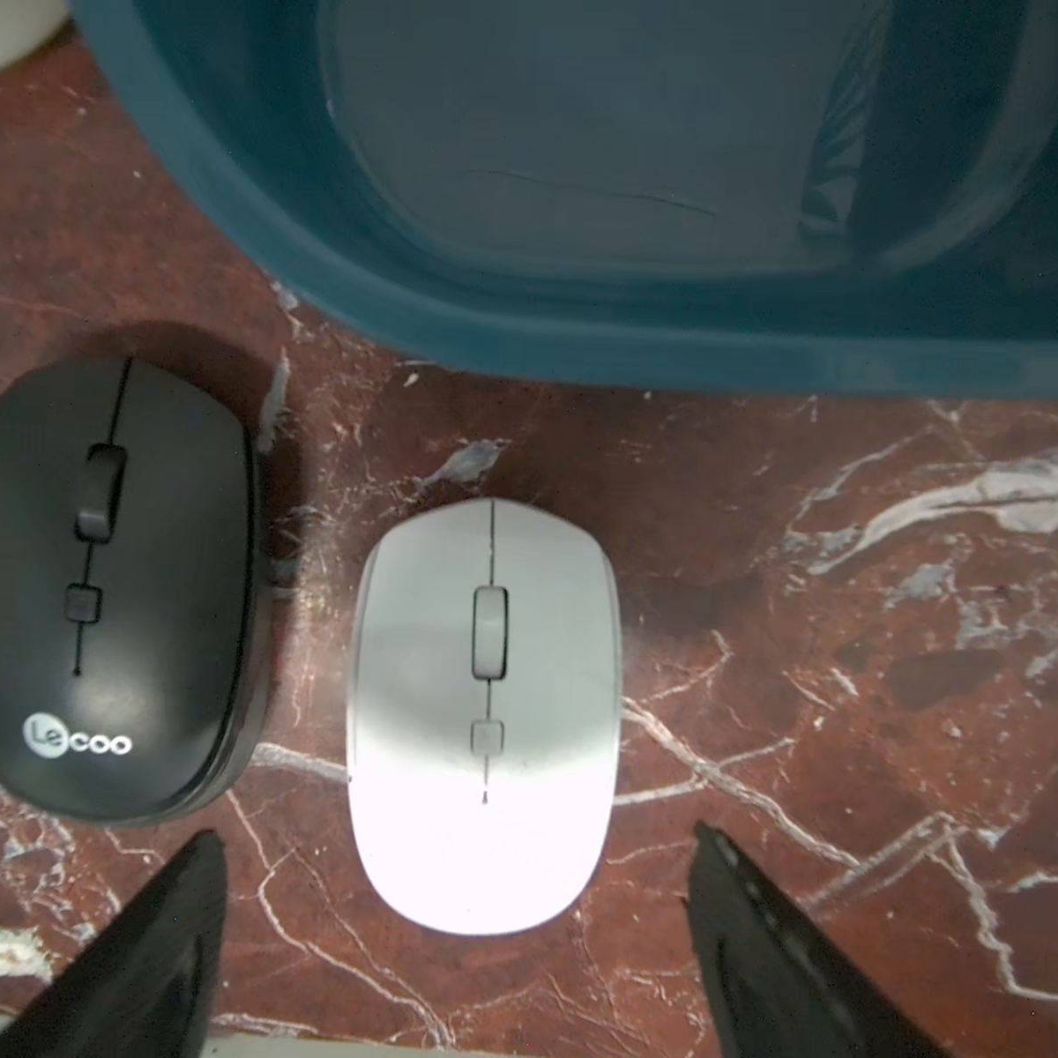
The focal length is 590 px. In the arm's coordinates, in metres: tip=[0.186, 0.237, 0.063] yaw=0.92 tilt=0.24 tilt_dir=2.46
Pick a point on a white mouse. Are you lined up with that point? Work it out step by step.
White mouse: pixel (485, 715)
Going straight down, the gripper lands at: (460, 764)
Offset right in the picture ≈ 0.004 m
Offset up in the picture ≈ 0.009 m
Picture right, in the arm's axes = (cos(yaw), sin(yaw)) = (cos(0.92), sin(0.92)) = (0.606, 0.796)
Picture up, in the arm's axes = (-sin(yaw), cos(yaw)) = (-0.796, 0.606)
Move = offset right × picture right + offset up × picture up = 0.004 × (0.606, 0.796) + 0.009 × (-0.796, 0.606) = (-0.005, 0.009) m
Goal = tip + move = (0.186, 0.237) + (-0.005, 0.009) = (0.181, 0.246) m
Distance to move = √((-0.005)² + 0.009²) = 0.010 m
Lined up (within 0.02 m)? 0.010 < 0.02, so yes
